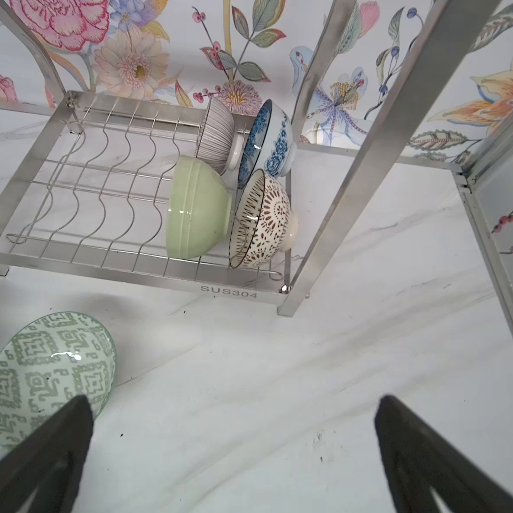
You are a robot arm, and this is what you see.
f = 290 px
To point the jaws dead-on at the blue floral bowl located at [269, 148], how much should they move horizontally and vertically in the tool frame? right 5.2 cm and up 2.7 cm
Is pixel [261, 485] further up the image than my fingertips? no
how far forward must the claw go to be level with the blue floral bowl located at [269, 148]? approx. 30.9 cm
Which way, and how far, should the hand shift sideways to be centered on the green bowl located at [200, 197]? left 2.9 cm
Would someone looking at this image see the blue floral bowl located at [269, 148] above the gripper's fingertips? yes
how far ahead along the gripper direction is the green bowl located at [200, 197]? approx. 22.9 cm
